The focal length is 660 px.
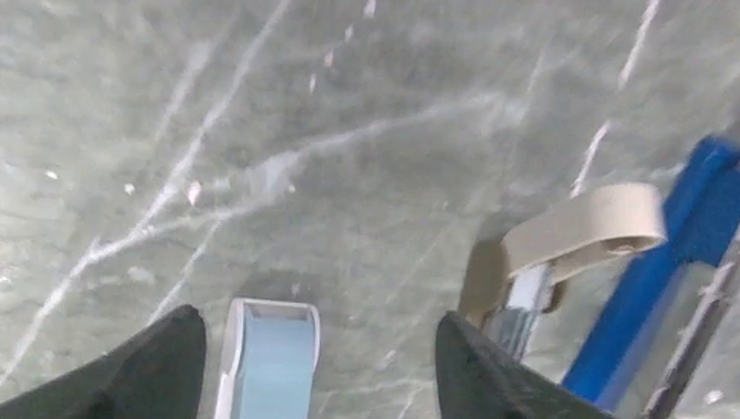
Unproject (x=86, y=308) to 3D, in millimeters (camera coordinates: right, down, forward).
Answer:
(-93, 32, 211)

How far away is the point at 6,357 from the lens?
0.679ft

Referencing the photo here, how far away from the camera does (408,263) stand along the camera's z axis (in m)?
0.24

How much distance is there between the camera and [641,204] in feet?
0.60

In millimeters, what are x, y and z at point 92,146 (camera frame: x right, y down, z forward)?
(-85, -19, 200)

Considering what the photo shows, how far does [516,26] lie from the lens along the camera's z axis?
0.761ft

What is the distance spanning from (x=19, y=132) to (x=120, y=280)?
5.5 cm

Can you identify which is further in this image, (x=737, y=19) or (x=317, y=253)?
(x=737, y=19)

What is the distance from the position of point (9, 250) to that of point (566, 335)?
0.21 meters

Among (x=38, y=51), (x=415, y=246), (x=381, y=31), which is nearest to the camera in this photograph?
(x=38, y=51)

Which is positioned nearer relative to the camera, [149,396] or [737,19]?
[149,396]

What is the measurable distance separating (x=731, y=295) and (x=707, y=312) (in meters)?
0.01

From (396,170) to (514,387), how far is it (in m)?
0.14

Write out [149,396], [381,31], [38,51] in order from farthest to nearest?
1. [381,31]
2. [38,51]
3. [149,396]

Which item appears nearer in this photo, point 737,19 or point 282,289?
point 282,289

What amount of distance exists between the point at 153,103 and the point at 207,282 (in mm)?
61

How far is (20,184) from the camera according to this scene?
19.6 cm

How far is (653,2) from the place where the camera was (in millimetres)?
246

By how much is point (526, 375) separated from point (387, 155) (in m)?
0.13

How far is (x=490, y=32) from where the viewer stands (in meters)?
0.23

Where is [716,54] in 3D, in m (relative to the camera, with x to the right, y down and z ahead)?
(0.132, -0.059, 0.259)

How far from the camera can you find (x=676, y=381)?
9.98 inches

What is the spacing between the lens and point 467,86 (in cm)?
23.2
